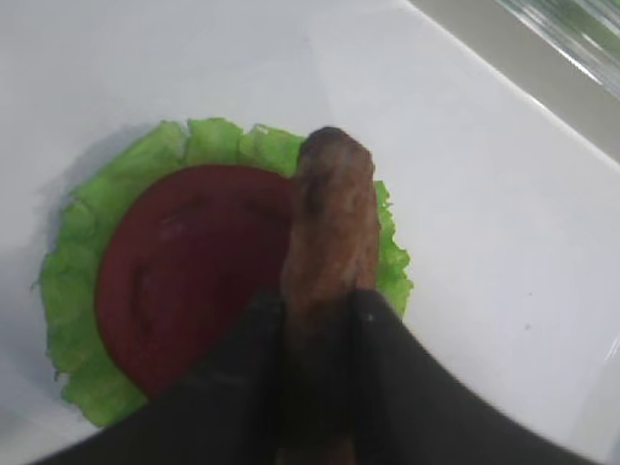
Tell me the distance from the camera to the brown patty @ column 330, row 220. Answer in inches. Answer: 4.5
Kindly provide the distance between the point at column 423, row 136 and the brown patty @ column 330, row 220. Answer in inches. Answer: 5.3
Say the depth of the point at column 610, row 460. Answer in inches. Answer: 10.3
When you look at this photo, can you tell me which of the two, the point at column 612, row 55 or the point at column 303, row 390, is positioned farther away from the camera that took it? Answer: point at column 612, row 55
